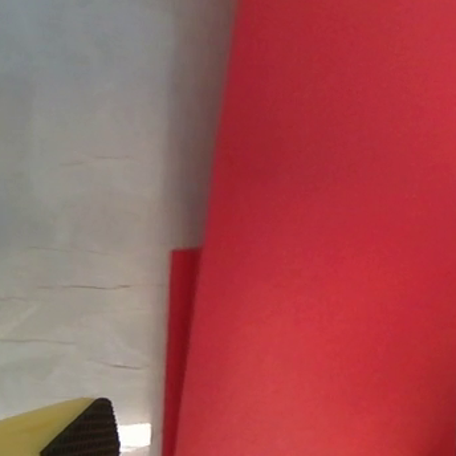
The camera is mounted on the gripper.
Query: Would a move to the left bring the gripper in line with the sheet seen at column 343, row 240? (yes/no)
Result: No.
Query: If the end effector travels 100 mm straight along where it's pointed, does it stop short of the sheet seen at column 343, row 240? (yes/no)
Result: No.
